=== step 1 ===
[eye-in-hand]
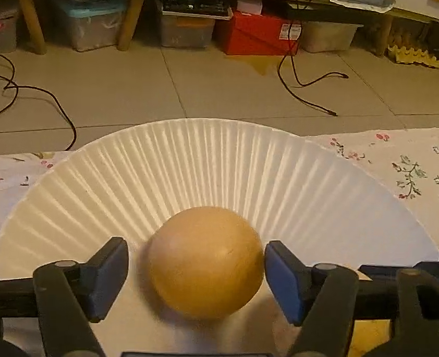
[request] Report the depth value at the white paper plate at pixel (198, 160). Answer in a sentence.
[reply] The camera sees the white paper plate at pixel (198, 160) at a depth of 208 mm.
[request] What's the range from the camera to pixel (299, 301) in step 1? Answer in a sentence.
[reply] Looking through the camera, pixel (299, 301) in step 1 is about 102 mm away.
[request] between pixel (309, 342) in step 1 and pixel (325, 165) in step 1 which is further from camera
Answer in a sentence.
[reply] Of pixel (309, 342) in step 1 and pixel (325, 165) in step 1, the one with the larger depth is pixel (325, 165) in step 1.
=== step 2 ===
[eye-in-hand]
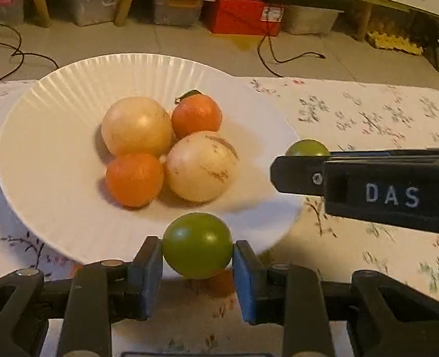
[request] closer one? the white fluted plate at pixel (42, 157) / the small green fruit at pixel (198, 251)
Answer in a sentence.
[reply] Measured from the camera, the closer of the white fluted plate at pixel (42, 157) and the small green fruit at pixel (198, 251) is the small green fruit.
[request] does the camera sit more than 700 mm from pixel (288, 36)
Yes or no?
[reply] Yes.
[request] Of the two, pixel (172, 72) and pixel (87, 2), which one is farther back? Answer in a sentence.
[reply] Comparing pixel (87, 2) and pixel (172, 72), the more distant object is pixel (87, 2).
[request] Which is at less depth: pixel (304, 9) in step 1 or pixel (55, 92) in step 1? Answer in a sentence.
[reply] Comparing pixel (304, 9) in step 1 with pixel (55, 92) in step 1, the nearer to the camera is pixel (55, 92) in step 1.
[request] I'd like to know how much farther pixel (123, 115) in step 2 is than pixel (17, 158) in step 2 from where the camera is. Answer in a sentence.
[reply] The offset in depth of pixel (123, 115) in step 2 relative to pixel (17, 158) in step 2 is 38 mm.
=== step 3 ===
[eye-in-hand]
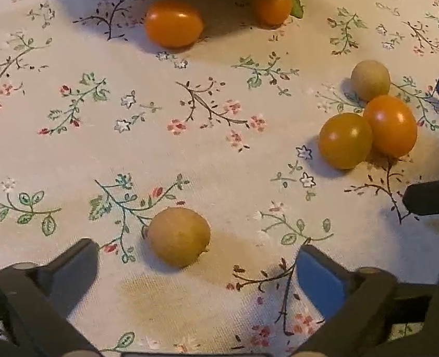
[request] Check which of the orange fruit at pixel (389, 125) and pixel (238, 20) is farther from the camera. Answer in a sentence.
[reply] Of the orange fruit at pixel (389, 125) and pixel (238, 20), the one sitting further away is pixel (238, 20).
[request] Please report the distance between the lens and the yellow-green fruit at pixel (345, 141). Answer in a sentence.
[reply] From the viewpoint of this photo, the yellow-green fruit at pixel (345, 141) is 190 mm away.
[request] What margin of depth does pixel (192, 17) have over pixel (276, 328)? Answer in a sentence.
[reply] The offset in depth of pixel (192, 17) relative to pixel (276, 328) is 74 mm.
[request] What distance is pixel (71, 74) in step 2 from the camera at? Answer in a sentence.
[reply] In camera coordinates, pixel (71, 74) in step 2 has a depth of 281 mm.
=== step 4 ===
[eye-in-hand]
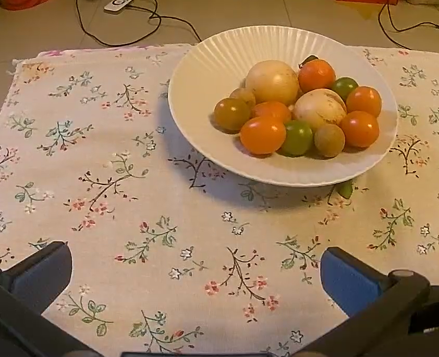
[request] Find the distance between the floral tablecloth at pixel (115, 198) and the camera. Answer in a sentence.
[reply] Looking through the camera, the floral tablecloth at pixel (115, 198) is about 316 mm away.
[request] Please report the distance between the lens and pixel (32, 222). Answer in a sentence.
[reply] The depth at pixel (32, 222) is 298 mm.
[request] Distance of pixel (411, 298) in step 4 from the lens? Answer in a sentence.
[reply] Pixel (411, 298) in step 4 sits 82 mm from the camera.
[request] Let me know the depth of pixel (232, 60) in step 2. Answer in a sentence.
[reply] Judging by eye, pixel (232, 60) in step 2 is 1040 mm from the camera.
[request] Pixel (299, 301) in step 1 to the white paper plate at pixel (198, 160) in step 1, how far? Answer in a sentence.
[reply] The real-world distance between pixel (299, 301) in step 1 and the white paper plate at pixel (198, 160) in step 1 is approximately 119 mm.
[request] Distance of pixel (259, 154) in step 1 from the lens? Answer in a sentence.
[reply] The photo places pixel (259, 154) in step 1 at a depth of 218 mm.
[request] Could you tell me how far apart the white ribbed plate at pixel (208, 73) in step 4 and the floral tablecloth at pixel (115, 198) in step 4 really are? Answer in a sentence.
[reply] As the crow flies, the white ribbed plate at pixel (208, 73) in step 4 to the floral tablecloth at pixel (115, 198) in step 4 is 150 mm.
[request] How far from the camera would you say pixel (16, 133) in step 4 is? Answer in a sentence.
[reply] Pixel (16, 133) in step 4 appears at a camera distance of 355 mm.
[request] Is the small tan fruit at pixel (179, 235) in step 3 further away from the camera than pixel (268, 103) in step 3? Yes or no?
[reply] No.
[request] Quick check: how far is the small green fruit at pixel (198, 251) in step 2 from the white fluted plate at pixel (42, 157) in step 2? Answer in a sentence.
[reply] Taking depth into account, the small green fruit at pixel (198, 251) in step 2 and the white fluted plate at pixel (42, 157) in step 2 are 147 mm apart.
